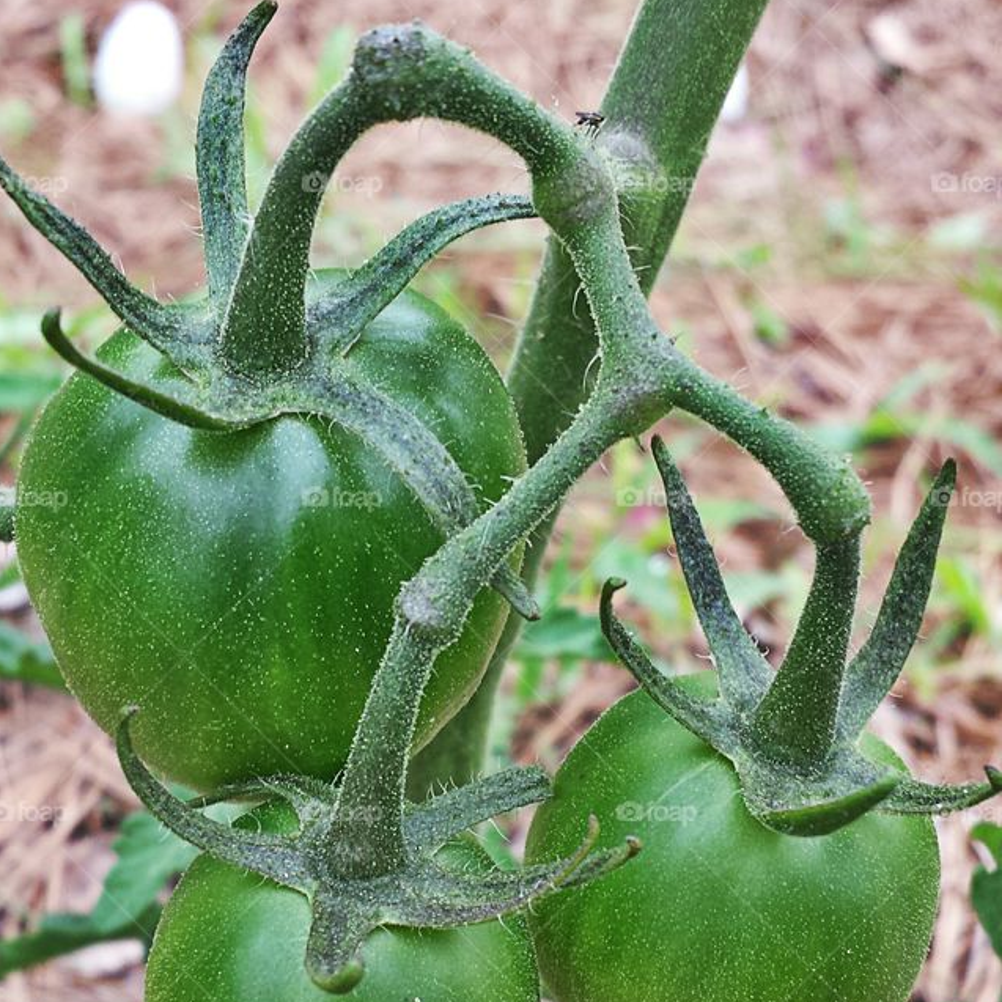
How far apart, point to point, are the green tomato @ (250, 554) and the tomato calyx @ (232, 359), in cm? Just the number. 2.0
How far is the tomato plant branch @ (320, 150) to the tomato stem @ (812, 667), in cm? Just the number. 7.4
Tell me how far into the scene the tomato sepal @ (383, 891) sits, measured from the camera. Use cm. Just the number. 27.4
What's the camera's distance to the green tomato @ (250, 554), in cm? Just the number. 26.8
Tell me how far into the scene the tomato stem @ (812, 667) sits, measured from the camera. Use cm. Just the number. 27.9
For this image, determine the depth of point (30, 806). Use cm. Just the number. 47.8
